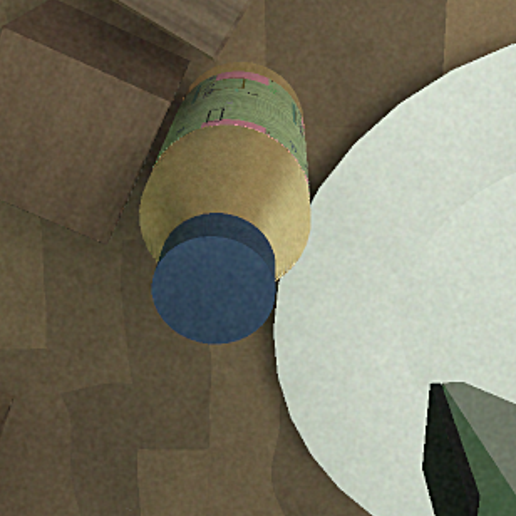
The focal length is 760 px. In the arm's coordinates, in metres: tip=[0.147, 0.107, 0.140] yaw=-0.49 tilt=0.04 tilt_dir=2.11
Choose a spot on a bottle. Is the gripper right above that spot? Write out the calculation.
Bottle: at (227, 203)
Going straight down, the gripper lands at: (232, 183)
Error right in the image: about -0.002 m
Error up in the image: about -0.003 m
Image right, in the arm's axes = (cos(yaw), sin(yaw)) = (cos(-0.49), sin(-0.49)) = (0.882, -0.471)
Image up, in the arm's axes = (-sin(yaw), cos(yaw)) = (0.471, 0.882)
Move = error right * image right + error up * image up = -0.002 * (0.882, -0.471) + (-0.003) * (0.471, 0.882) = (-0.003, -0.002) m
Target = tip + move = (0.147, 0.107) + (-0.003, -0.002) = (0.144, 0.105) m
Length of the move = sqrt((-0.003)^2 + (-0.002)^2) = 0.004 m
Lined up (within 0.02 m)? 0.004 < 0.02, so yes
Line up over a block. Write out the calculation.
Block: at (67, 118)
Going straight down, the gripper lands at: (232, 183)
Error right in the image: about -0.056 m
Error up in the image: about 0.002 m
Image right, in the arm's axes = (cos(yaw), sin(yaw)) = (cos(-0.49), sin(-0.49)) = (0.882, -0.471)
Image up, in the arm's axes = (-sin(yaw), cos(yaw)) = (0.471, 0.882)
Move = error right * image right + error up * image up = -0.056 * (0.882, -0.471) + 0.002 * (0.471, 0.882) = (-0.048, 0.028) m
Target = tip + move = (0.147, 0.107) + (-0.048, 0.028) = (0.099, 0.135) m
Length of the move = sqrt((-0.048)^2 + 0.028^2) = 0.056 m
Lined up before the move (within 0.02 m)? 0.056 >= 0.02, so no
